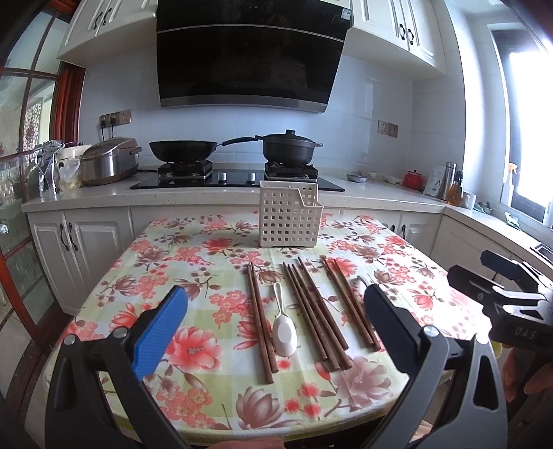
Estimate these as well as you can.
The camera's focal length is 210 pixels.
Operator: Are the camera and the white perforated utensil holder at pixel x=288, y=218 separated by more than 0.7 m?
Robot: No
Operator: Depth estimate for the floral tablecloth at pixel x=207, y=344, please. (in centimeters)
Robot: It's 24.2 cm away.
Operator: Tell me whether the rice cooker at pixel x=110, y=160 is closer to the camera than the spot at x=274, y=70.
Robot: Yes
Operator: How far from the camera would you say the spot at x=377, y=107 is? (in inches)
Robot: It's 44.8 in away.
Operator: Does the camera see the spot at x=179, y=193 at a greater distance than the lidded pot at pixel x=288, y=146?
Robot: No
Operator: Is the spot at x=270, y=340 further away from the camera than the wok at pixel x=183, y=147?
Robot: No
